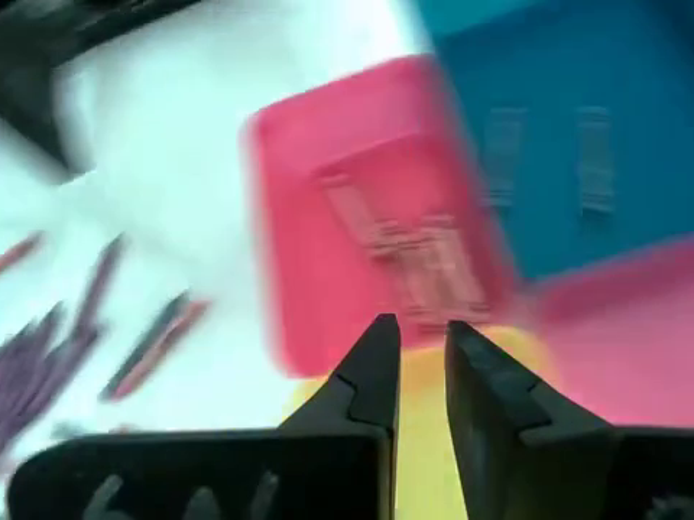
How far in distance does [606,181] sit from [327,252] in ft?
0.644

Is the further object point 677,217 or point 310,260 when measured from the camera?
point 310,260

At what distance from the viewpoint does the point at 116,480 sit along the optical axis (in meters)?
0.037

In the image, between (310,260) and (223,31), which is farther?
(223,31)

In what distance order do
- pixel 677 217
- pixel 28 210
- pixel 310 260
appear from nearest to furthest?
pixel 677 217 < pixel 310 260 < pixel 28 210

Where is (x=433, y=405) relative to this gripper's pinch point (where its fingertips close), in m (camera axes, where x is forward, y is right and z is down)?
(0.153, 0.031, 0.062)

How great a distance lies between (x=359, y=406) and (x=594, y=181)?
294mm

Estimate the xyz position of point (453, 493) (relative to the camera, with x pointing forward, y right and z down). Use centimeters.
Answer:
(25.2, 5.8, 12.7)

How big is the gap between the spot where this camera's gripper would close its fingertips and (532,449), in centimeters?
5.1

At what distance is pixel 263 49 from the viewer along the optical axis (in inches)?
17.39

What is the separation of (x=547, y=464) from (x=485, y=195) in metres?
0.285

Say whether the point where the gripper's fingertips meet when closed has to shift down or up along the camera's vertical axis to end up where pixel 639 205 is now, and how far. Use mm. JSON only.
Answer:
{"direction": "up", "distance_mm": 54}

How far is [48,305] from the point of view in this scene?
1.333 feet

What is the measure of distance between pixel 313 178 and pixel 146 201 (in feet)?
0.506

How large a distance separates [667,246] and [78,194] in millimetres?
479

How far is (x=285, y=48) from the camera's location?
1.423 feet

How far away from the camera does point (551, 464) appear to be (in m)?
0.053

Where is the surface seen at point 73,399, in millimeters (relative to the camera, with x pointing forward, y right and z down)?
(362, -204, 104)

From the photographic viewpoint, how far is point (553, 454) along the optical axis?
0.175 feet

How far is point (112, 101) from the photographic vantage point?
484 millimetres

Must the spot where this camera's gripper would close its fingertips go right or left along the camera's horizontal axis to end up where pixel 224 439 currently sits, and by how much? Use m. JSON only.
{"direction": "left", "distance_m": 0.027}

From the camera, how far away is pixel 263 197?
38.2 centimetres

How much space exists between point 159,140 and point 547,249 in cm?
35.4

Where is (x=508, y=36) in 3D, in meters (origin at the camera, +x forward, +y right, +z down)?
(0.361, 0.127, -0.175)

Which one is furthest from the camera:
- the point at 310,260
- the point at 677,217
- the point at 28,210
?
the point at 28,210

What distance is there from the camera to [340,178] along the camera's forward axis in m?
0.373

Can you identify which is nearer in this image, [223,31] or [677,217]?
[677,217]
